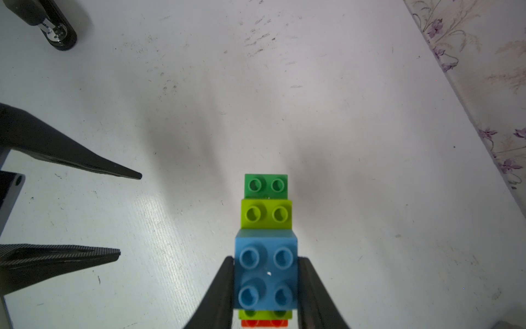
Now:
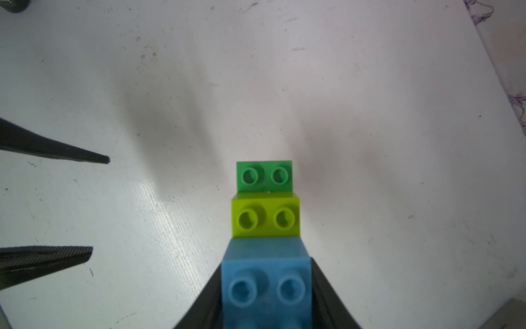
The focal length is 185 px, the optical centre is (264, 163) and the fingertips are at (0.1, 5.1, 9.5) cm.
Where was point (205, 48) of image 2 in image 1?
[218, 83]
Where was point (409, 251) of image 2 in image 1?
[397, 269]
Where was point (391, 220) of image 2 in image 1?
[380, 238]
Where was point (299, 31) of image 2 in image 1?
[297, 72]
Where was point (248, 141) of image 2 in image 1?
[251, 161]
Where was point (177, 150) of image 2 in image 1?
[187, 167]
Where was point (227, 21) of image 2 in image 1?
[237, 62]
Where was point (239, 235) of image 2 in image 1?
[246, 226]
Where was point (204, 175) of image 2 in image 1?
[210, 191]
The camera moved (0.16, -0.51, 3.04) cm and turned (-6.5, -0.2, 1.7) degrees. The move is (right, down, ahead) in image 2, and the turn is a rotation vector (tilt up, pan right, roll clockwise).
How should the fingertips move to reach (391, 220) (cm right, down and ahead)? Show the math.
In image 1: (380, 238)
Lens distortion: small
With the camera's turn undone = (380, 238) rotated by (6.5, 0.2, -1.7) degrees = (378, 211)
Shift in x = 378 - 391 = -13 px
Pixels from centre = 378 - 264 = 114 px
Depth = (focal length * move right - pixels from centre * move ahead) / shift = (185 * 0.16 - 114 * 3.04) / (-13) = (29.6 - 346.56) / (-13) = -316.96 / (-13) = 24.4 cm
Right of the camera: about 16.7 cm
Down from the camera: about 7.1 cm
From the fingertips = (right, down, depth) - fingertips = (16.7, 7.1, 24.4) - (0.1, 5.1, 9.5) = (16.6, 2.0, 14.9) cm
Between the fingers? no
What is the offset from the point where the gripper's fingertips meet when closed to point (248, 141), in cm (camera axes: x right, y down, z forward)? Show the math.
In image 1: (251, 161)
Lens distortion: small
With the camera's turn undone = (251, 161) rotated by (6.5, 0.2, -1.7) degrees = (251, 140)
Shift in x = 251 - 248 = 3 px, too small to triangulate
Depth by eye: about 24.0 cm
Right of the camera: about -2.1 cm
Down from the camera: about -2.7 cm
From the fingertips = (right, down, depth) - fingertips = (-2.1, -2.7, 24.0) - (0.1, 5.1, 9.5) = (-2.2, -7.8, 14.5) cm
Between the fingers? no
